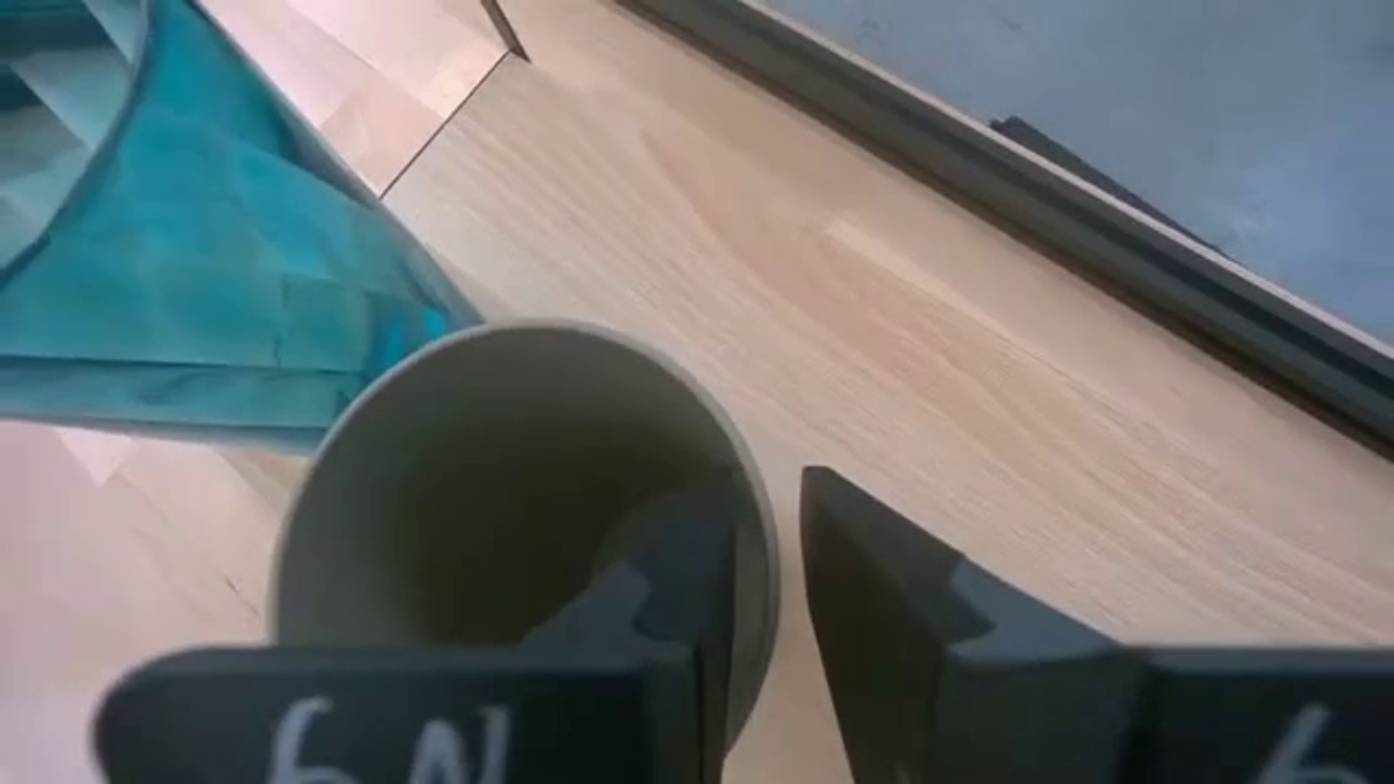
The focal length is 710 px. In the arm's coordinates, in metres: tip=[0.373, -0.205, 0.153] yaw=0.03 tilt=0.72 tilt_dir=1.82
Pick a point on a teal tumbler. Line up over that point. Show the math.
Teal tumbler: at (177, 260)
Spot straight below the gripper: (805, 582)
Offset right in the picture ≈ -0.099 m
Offset up in the picture ≈ 0.044 m
Picture right, in the arm's axes = (cos(yaw), sin(yaw)) = (cos(0.03), sin(0.03)) = (1.000, 0.030)
Picture up, in the arm's axes = (-sin(yaw), cos(yaw)) = (-0.030, 1.000)
Move = offset right × picture right + offset up × picture up = -0.099 × (1.000, 0.030) + 0.044 × (-0.030, 1.000) = (-0.100, 0.041) m
New position = tip + move = (0.373, -0.205) + (-0.100, 0.041) = (0.273, -0.164) m
Length of the move = √((-0.100)² + 0.041²) = 0.108 m
Lined up before the move (within 0.02 m)? 0.108 ≥ 0.02, so no
